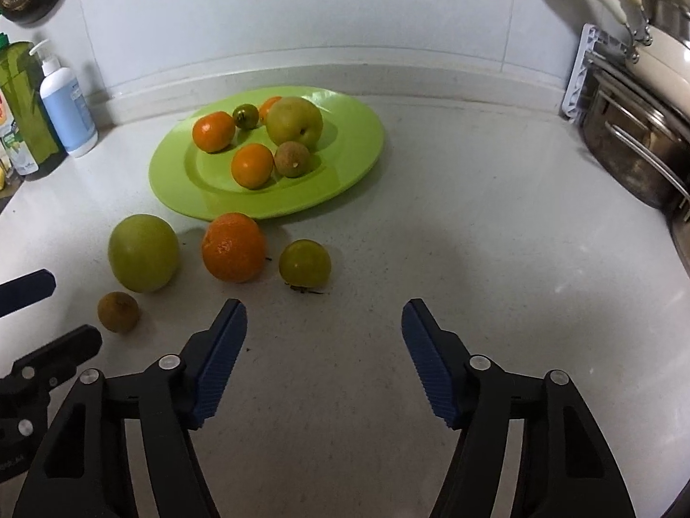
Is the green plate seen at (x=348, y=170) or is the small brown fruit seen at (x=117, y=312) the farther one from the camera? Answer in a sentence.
The green plate is the farther one.
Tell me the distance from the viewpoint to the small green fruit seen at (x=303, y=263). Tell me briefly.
Looks like 162 millimeters.
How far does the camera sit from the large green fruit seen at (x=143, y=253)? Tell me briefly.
Estimated at 148 millimeters.
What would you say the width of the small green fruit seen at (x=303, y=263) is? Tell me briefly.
Just about 30 millimeters.
